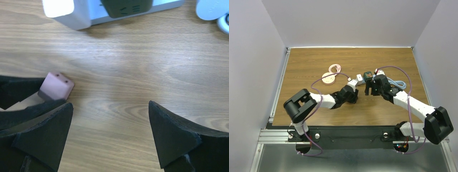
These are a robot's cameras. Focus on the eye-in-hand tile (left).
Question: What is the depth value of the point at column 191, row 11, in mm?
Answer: 196 millimeters.

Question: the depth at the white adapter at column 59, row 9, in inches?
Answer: 5.7 inches.

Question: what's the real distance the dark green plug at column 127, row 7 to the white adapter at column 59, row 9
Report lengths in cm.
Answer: 7.3 centimeters.

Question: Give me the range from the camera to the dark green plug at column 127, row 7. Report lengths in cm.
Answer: 15.7 centimeters.

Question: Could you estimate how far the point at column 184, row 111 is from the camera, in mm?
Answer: 214 millimeters.

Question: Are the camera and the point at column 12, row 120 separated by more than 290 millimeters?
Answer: No.

